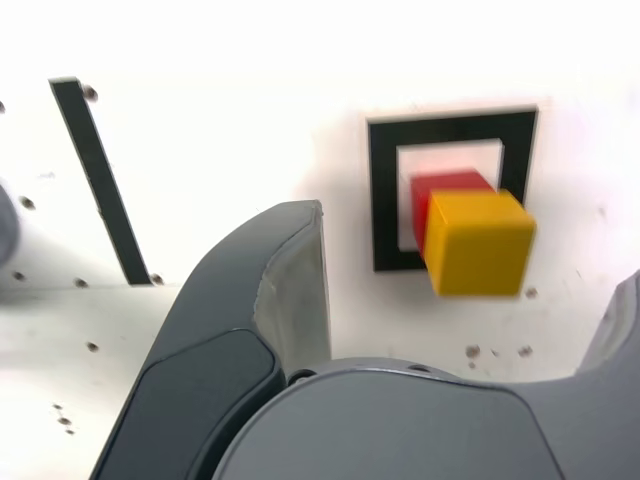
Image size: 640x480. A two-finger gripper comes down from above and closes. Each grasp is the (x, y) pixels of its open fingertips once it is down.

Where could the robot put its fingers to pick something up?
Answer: [[393, 231], [543, 228]]

